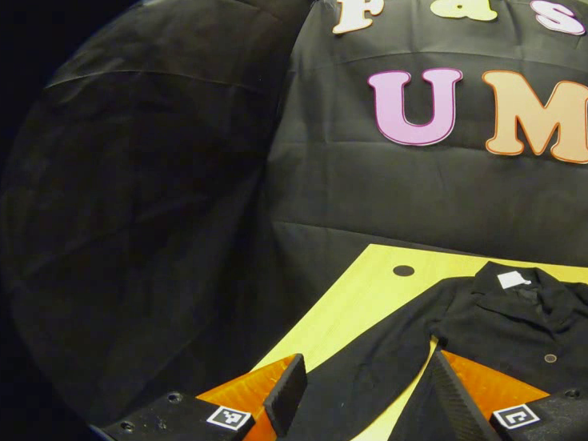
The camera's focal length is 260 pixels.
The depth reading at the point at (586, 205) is 35 centimetres.
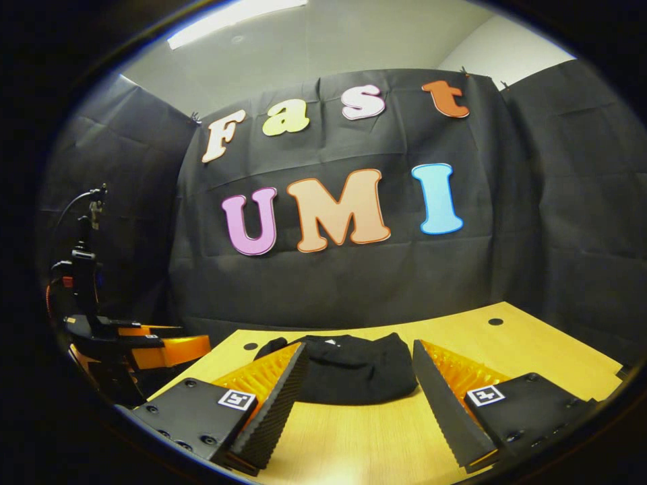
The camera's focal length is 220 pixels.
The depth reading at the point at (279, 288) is 85 centimetres.
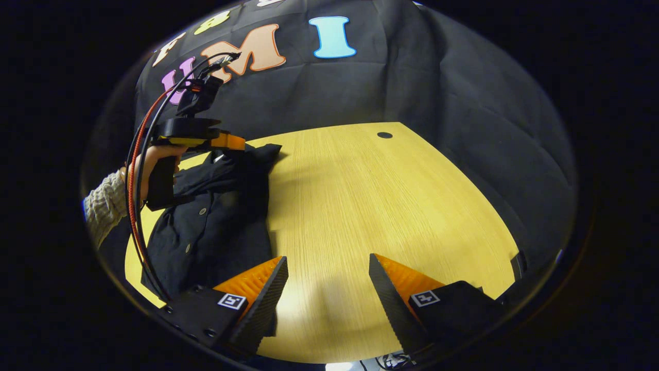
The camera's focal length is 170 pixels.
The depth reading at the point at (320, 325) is 16 centimetres.
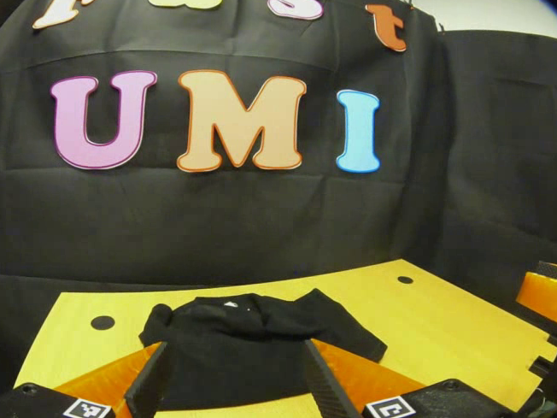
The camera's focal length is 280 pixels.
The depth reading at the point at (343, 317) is 51 centimetres.
